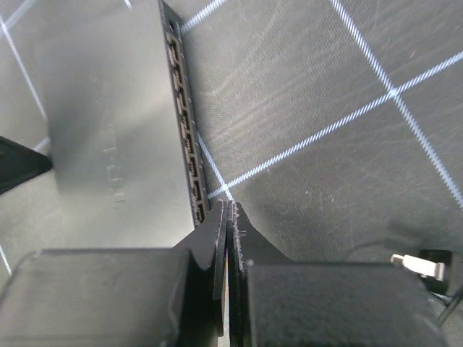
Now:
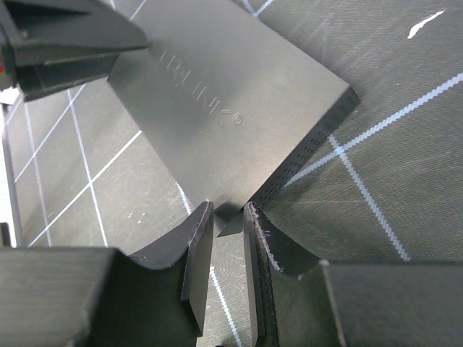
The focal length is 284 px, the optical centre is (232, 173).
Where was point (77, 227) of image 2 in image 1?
[35, 191]
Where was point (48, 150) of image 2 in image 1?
out of view
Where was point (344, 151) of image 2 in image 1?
[399, 93]
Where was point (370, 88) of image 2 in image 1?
[428, 31]
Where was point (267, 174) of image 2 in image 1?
moved
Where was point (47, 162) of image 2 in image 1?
out of view
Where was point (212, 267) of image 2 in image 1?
hidden
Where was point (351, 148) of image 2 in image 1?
[405, 90]
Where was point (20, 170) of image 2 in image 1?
out of view
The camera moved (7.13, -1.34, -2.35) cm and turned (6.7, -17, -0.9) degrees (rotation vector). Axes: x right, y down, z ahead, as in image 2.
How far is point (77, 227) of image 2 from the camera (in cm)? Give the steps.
Same point in image 1: (35, 191)
Lens distortion: small
Without the rotation = (35, 191) rotated by (-6.7, 17, 0.9) degrees = (139, 218)
Parallax in x = 139 - 77 = 62 px
Pixels from centre = 139 - 232 = -93 px
Depth = (focal length · move right - pixels from centre · move ahead) / parallax = (284 · 7.13 - (-93) · (-2.35)) / 62 = (2024.92 - 218.55) / 62 = 1806.37 / 62 = 29.1 cm
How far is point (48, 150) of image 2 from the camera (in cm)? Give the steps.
Same point in image 1: out of view, so can't triangulate
Estimated depth ≈ 34.5 cm
